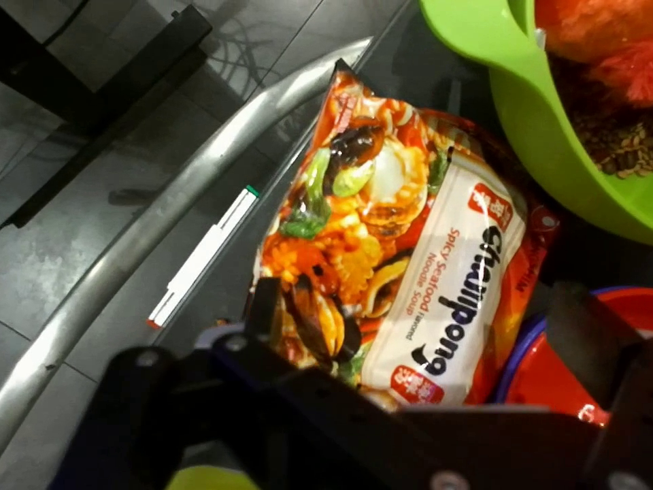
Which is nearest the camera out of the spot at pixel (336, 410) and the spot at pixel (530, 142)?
the spot at pixel (336, 410)

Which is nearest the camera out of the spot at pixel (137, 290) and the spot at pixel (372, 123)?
the spot at pixel (372, 123)

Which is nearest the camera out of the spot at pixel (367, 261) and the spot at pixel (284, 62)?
the spot at pixel (367, 261)

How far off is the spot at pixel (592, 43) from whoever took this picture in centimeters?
20.7 centimetres

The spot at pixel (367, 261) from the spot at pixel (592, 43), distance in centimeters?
13.0 centimetres

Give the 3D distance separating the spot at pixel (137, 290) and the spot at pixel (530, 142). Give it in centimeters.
96.7 centimetres

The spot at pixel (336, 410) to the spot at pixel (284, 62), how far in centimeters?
105.1 centimetres

